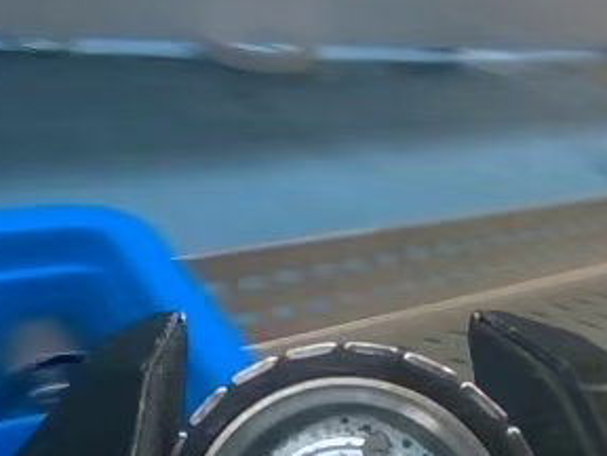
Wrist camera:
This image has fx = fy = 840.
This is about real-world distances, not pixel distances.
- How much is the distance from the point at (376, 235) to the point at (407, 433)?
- 229 mm
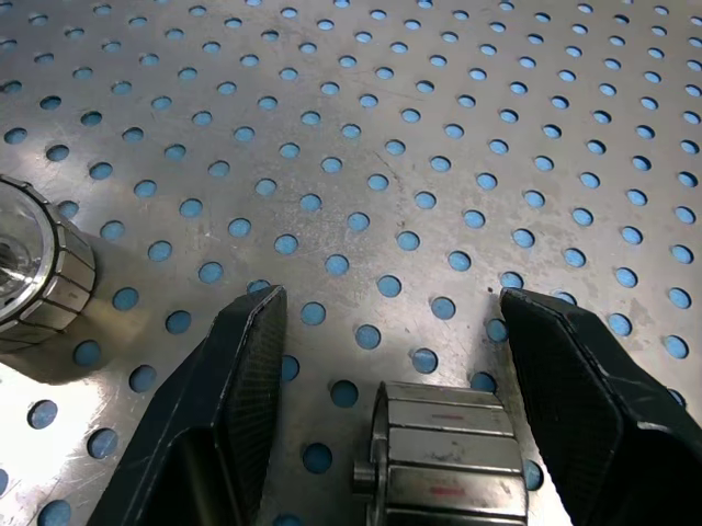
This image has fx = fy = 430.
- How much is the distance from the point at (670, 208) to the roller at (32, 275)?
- 172 mm
